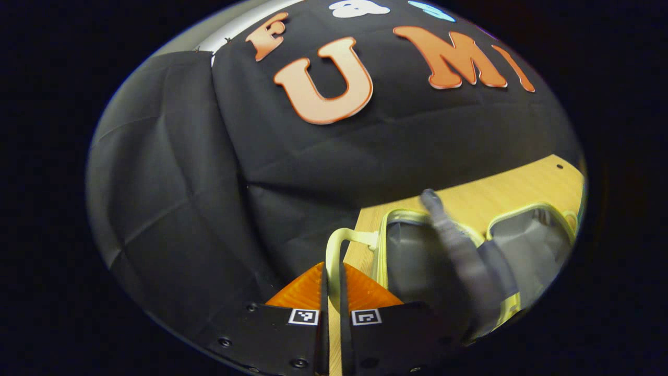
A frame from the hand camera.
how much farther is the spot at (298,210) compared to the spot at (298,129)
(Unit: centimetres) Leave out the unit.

17.8

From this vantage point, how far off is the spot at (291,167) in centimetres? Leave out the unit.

62.9

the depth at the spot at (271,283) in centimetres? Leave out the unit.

67.7

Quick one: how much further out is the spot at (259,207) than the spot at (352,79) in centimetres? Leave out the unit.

29.4

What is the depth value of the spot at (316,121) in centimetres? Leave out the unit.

51.5

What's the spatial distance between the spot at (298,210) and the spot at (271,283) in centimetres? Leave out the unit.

46.5

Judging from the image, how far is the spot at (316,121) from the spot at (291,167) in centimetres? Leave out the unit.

22.2

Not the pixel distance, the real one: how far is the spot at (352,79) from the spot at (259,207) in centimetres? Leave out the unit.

68.8

